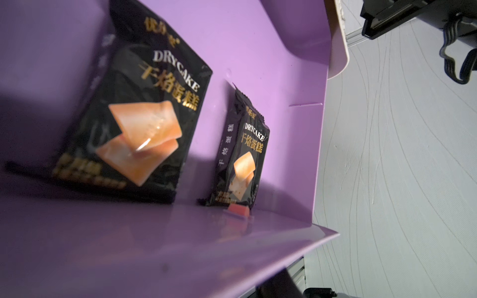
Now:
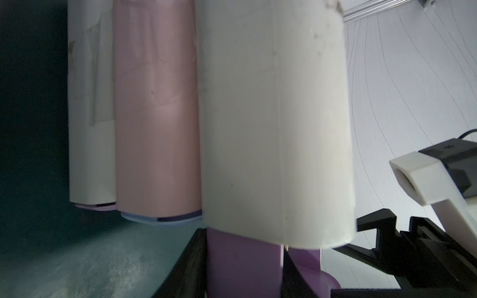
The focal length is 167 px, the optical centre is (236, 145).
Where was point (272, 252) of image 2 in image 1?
moved
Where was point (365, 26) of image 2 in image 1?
[395, 31]
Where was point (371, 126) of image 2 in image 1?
[421, 126]
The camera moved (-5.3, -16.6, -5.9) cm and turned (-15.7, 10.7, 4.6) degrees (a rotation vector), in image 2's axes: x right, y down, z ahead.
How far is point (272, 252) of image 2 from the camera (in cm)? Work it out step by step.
Match in image 1: it moved, so can't triangulate
Depth by eye ≈ 6.0 cm
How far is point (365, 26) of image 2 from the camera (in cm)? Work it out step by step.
Match in image 1: (395, 31)
Lens distortion: small, but non-square pixels can throw off triangulation
Depth by eye ≈ 60.3 cm
